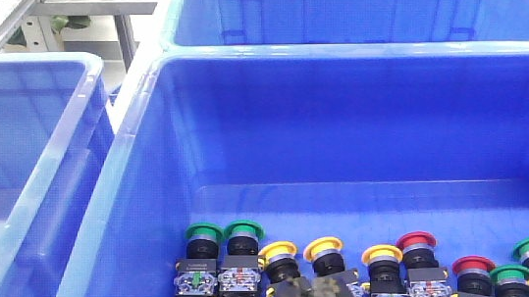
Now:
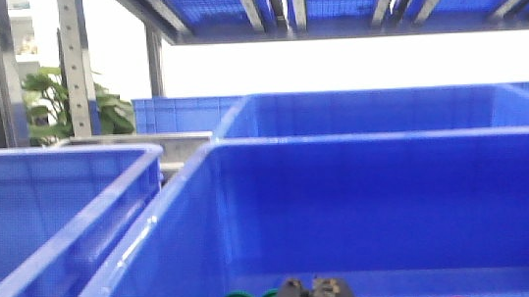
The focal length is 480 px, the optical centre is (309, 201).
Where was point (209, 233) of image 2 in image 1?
[168, 167]
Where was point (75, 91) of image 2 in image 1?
out of view
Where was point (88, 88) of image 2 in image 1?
out of view
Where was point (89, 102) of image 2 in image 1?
out of view
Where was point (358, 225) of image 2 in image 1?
[328, 142]
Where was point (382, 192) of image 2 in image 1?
[355, 111]
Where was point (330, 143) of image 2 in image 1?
[300, 60]
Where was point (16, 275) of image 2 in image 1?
out of view
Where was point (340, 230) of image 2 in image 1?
[308, 146]
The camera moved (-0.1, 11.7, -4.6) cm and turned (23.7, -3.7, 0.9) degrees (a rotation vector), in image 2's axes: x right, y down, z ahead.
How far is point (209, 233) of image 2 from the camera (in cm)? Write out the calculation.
Match in image 1: (168, 167)
Lens distortion: small
With the camera's turn undone = (168, 167) rotated by (-23.7, 3.7, -0.9) degrees = (195, 373)
Disparity in y = 373 - 233 = 140 px
Pixels from centre = 373 - 201 = 172 px
Depth = (focal length * move down - pixels from centre * move ahead) / disparity = (480 * 11.7 - 172 * (-4.6)) / 140 = (5616 - (-791.2)) / 140 = 6407.2 / 140 = 45.8 cm
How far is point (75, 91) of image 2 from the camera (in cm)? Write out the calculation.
Match in image 1: out of view, so can't triangulate
Depth by eye ≈ 130.6 cm
